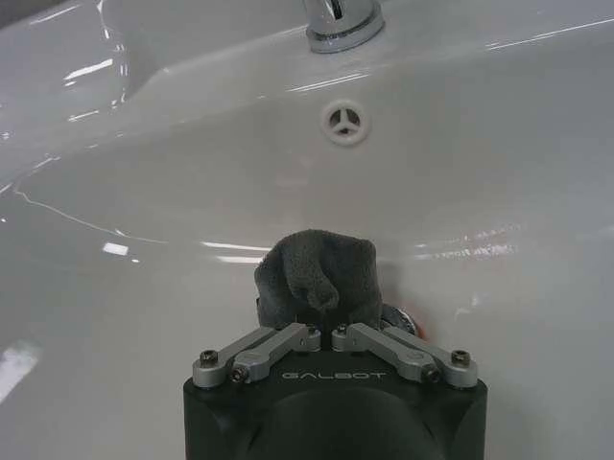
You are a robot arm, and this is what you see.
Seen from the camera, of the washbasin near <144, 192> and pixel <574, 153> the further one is the washbasin near <144, 192>.
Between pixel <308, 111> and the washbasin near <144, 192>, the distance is 14.1 centimetres.
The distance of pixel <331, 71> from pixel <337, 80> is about 0.7 centimetres.
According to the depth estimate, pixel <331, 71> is 22.5 centimetres from the camera.
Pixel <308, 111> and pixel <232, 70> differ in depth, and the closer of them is pixel <308, 111>.
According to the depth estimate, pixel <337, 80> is 22.4 centimetres from the camera.
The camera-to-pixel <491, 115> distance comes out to 21.4 centimetres.
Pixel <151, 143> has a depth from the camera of 26.6 centimetres.
